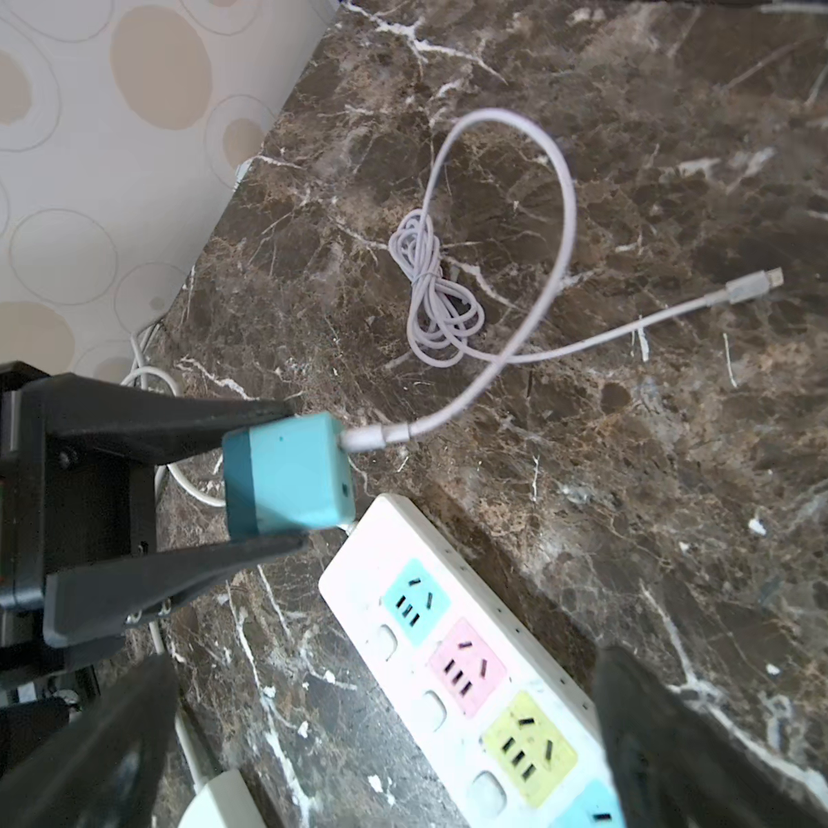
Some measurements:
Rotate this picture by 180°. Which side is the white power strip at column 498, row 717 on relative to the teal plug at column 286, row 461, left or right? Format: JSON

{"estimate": "left"}

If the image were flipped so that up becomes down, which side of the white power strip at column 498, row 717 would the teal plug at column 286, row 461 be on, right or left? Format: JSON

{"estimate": "left"}

